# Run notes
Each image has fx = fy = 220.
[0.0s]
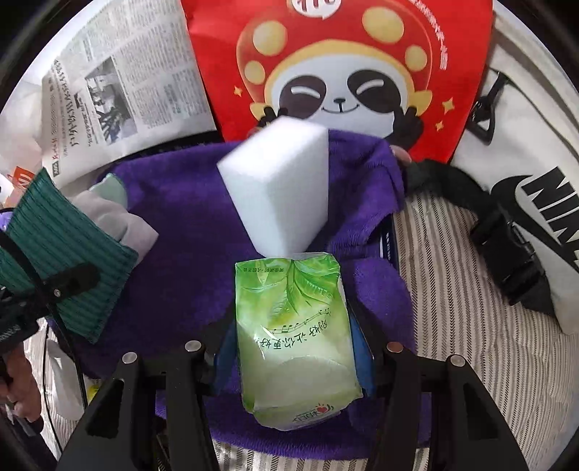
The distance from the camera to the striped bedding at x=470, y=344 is 4.4 inches.
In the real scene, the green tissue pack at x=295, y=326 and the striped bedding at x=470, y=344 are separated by 5.3 inches, point to point.
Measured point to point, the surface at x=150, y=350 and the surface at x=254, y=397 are 4.2 inches apart.
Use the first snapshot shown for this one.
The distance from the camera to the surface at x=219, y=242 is 6.6 inches.
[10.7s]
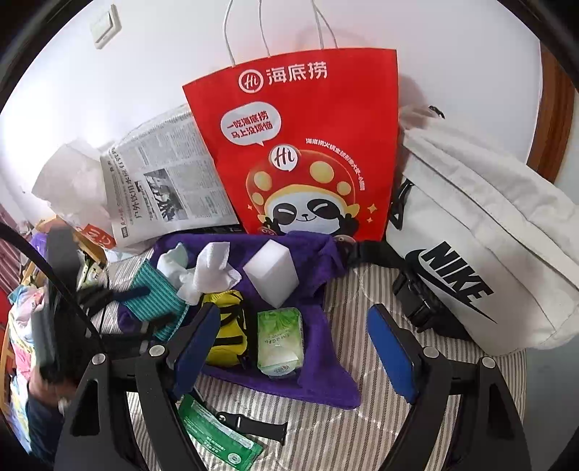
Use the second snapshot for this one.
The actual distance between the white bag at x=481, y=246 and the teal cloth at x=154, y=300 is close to 17.0 inches.
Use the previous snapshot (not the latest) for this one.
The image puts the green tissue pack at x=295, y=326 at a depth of 3.5 inches.
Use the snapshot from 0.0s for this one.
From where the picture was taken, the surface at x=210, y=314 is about 5.6 inches away.
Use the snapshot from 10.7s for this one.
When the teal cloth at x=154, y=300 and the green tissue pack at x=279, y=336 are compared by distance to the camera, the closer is the green tissue pack.
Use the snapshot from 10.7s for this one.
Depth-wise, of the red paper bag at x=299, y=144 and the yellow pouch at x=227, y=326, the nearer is the red paper bag.
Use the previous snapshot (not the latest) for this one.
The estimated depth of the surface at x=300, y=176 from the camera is 3.8 inches.
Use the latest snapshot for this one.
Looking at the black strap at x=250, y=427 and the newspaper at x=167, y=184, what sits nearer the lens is the black strap.
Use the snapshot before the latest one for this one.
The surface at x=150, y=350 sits 5.1 inches from the camera.
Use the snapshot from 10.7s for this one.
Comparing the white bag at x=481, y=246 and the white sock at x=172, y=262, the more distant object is the white sock.
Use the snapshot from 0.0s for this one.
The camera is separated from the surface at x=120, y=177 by 8.0 inches.
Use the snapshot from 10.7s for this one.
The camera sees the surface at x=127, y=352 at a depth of 5.4 inches.
